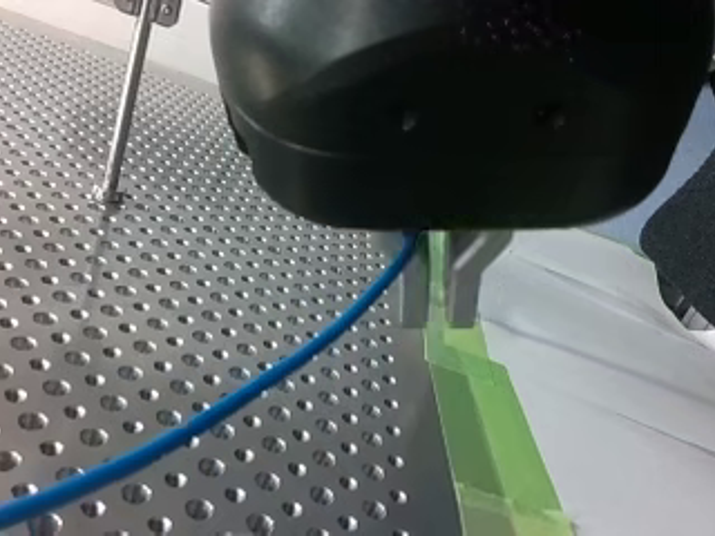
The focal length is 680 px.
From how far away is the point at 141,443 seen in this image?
23.5 cm

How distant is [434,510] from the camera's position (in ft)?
0.837

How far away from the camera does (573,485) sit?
0.305 meters

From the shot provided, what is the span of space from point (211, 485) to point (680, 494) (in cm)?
24.0

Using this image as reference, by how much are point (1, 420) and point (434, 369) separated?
203mm

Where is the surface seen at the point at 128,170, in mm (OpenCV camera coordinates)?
(-148, -63, 449)

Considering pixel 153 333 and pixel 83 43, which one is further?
pixel 83 43

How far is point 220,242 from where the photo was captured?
40.2 centimetres

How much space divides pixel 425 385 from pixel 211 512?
14.3 centimetres

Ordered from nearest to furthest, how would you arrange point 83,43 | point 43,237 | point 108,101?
point 43,237 → point 108,101 → point 83,43

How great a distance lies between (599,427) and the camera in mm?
367

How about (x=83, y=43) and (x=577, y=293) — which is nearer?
(x=577, y=293)

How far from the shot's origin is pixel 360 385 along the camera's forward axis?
0.315 metres

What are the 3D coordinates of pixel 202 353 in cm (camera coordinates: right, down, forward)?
(-6.7, 3.7, 29.5)

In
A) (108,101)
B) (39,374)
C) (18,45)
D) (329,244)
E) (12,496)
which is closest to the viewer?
(12,496)

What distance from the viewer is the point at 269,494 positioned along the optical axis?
23.3 centimetres

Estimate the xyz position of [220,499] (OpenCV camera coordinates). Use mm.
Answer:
(-45, 76, 224)

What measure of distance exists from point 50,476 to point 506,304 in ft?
1.123

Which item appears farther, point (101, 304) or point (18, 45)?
point (18, 45)

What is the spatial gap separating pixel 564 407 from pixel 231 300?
7.51 inches

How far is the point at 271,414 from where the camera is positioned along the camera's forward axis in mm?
278

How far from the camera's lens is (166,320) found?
308 mm

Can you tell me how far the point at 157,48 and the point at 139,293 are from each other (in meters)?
0.620
